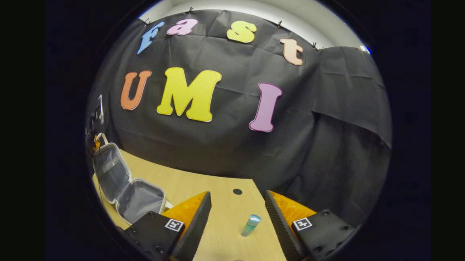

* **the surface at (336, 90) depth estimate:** 63.2 centimeters
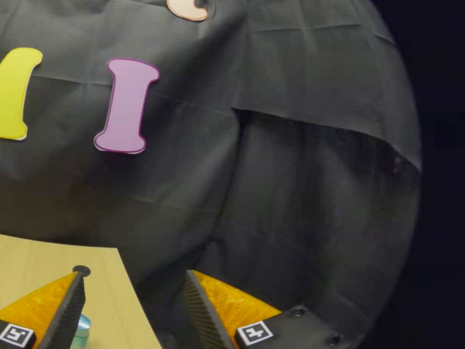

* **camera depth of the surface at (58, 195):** 53.7 centimeters
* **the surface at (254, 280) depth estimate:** 81.2 centimeters
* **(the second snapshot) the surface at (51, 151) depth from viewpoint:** 49.0 centimeters
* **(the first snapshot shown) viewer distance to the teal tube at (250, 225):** 28.3 centimeters
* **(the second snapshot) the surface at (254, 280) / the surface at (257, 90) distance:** 78.7 centimeters
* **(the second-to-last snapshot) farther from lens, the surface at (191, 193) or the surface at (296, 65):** the surface at (296, 65)
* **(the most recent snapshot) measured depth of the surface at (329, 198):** 71.6 centimeters
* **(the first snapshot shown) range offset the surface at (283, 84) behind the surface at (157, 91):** 9.2 centimeters
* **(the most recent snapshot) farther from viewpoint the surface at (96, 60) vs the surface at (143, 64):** the surface at (143, 64)
